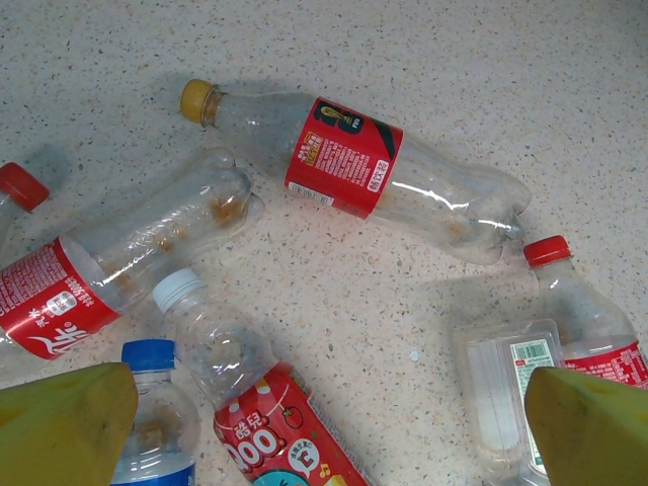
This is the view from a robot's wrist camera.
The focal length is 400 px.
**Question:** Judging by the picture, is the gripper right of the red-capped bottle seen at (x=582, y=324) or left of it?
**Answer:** left

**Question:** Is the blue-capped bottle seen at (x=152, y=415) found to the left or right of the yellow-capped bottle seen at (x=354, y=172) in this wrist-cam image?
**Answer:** left

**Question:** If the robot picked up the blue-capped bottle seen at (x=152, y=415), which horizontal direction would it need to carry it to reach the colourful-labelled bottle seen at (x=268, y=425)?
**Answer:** right

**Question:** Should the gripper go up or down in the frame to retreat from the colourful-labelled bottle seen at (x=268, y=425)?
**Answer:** up

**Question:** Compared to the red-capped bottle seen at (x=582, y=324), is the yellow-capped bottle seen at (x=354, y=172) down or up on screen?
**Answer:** up

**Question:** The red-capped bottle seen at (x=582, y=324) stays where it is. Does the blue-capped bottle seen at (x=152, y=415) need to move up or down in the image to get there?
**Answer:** up

